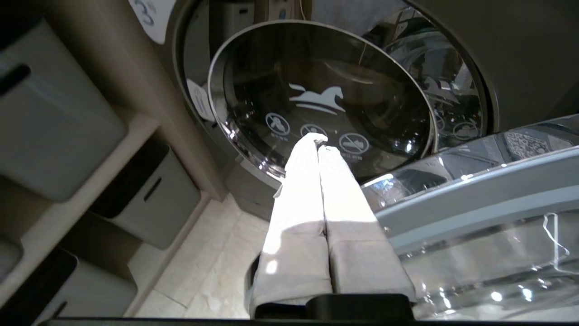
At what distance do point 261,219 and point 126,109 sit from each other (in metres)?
0.59

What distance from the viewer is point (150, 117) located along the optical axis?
75.3 centimetres

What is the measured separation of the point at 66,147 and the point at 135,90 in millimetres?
194

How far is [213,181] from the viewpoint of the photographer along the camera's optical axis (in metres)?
1.00

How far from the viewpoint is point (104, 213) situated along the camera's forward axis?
0.80 meters

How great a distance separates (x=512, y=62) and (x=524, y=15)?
0.05m

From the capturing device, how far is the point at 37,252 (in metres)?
0.61

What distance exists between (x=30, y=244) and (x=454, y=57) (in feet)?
2.75

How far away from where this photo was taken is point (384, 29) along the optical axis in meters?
0.33

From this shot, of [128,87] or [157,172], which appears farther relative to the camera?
[157,172]

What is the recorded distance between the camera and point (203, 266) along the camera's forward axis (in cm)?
104.7

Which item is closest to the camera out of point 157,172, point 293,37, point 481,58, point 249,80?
point 481,58

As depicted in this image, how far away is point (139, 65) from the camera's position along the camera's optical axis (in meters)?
0.58

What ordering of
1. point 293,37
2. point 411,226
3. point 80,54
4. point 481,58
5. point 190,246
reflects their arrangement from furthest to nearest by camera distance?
point 190,246 > point 80,54 > point 293,37 > point 481,58 > point 411,226

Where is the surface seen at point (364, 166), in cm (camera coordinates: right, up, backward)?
(14.7, -0.4, -57.6)

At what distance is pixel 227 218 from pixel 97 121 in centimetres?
59.9

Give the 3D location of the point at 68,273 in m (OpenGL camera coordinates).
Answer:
(-0.545, -0.270, -0.722)

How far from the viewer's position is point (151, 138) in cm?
86.5

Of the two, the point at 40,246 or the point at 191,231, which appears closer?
the point at 40,246

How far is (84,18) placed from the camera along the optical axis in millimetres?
512

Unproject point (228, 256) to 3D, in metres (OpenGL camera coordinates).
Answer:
(-0.220, -0.331, -1.060)

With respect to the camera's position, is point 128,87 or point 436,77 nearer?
point 436,77

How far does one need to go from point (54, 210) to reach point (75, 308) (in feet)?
0.95
